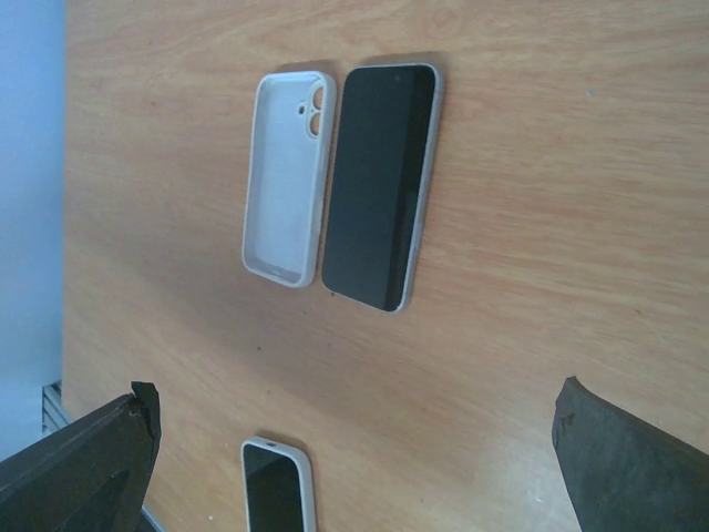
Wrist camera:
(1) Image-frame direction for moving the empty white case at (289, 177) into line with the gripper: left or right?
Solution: right
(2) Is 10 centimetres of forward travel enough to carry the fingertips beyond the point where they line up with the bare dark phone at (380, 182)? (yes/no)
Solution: no
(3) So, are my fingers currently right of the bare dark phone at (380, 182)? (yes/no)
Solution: no
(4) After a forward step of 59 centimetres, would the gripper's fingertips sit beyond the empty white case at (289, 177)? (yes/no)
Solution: yes
